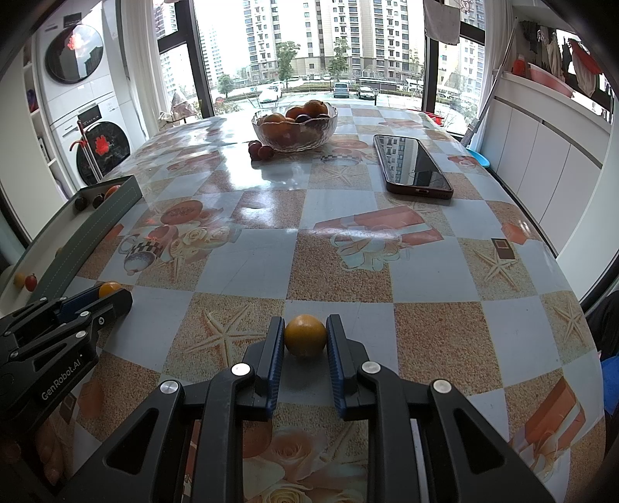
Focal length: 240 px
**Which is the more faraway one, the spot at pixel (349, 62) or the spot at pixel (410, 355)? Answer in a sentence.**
The spot at pixel (349, 62) is further.

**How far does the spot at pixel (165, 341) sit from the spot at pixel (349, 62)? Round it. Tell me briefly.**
130 inches or so.

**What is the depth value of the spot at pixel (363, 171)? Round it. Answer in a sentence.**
The depth is 10 inches.

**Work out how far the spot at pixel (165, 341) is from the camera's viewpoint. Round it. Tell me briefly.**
About 5 inches.

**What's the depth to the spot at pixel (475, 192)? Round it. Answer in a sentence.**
That's 8 inches.

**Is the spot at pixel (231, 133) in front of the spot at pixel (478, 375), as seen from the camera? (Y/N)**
N

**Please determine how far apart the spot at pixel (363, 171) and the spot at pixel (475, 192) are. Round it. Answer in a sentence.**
They're about 5 inches apart.

